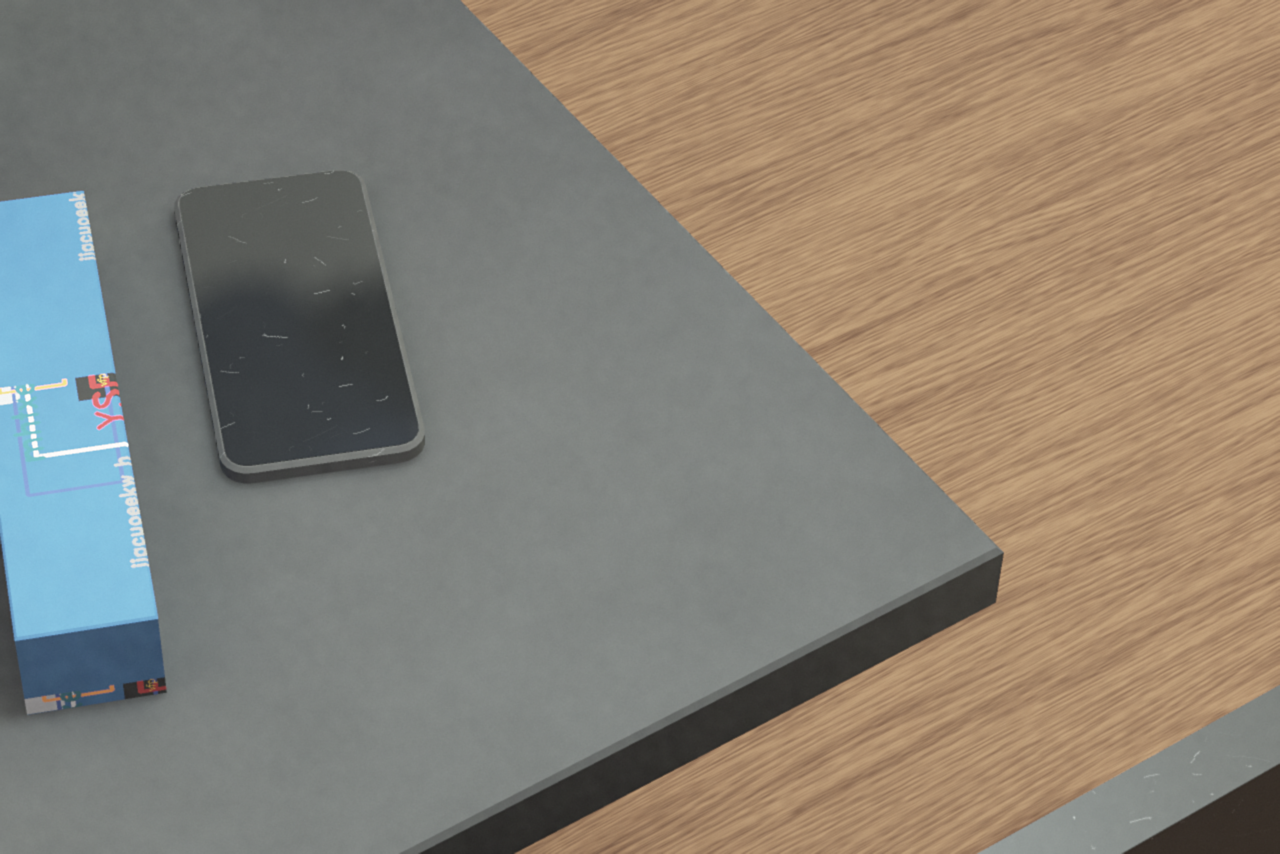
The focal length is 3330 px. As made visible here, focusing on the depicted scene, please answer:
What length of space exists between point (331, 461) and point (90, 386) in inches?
3.36

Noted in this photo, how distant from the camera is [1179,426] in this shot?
2.236 metres

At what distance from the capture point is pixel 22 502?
3.524 feet

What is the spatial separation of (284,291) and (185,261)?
4.0 cm

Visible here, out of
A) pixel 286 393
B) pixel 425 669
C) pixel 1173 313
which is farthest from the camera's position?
pixel 1173 313

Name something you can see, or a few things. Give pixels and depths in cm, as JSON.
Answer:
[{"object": "box", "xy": [68, 472], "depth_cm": 108.4}]

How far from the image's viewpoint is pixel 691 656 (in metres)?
1.087

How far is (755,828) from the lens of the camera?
199.4 centimetres

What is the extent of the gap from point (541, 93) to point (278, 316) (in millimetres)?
162

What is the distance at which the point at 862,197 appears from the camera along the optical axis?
2.386 meters

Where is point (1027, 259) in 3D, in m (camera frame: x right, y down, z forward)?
(0.273, -0.118, 2.345)

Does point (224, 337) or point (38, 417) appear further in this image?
point (224, 337)

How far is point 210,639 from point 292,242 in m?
0.182

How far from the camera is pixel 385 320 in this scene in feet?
3.869

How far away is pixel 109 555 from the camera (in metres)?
1.060

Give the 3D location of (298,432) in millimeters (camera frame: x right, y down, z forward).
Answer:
(-117, 2, 1140)

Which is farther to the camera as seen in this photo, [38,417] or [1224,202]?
[1224,202]

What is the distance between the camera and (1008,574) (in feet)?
7.022
